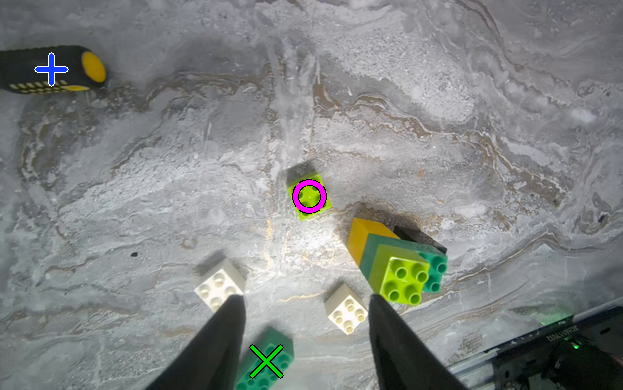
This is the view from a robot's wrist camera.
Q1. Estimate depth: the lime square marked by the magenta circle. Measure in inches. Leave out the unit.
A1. 8

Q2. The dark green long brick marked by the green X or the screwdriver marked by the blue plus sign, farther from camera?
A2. dark green long brick

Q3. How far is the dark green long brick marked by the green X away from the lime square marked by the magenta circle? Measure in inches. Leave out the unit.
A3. 6

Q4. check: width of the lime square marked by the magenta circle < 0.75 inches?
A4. No

